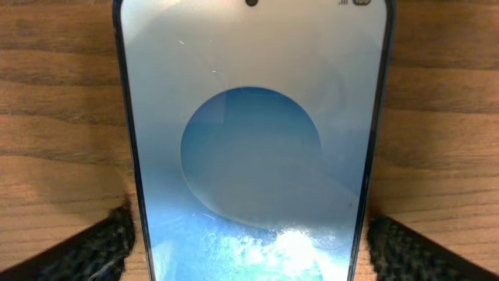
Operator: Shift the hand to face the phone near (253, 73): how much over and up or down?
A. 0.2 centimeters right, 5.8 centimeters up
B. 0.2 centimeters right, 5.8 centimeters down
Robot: A.
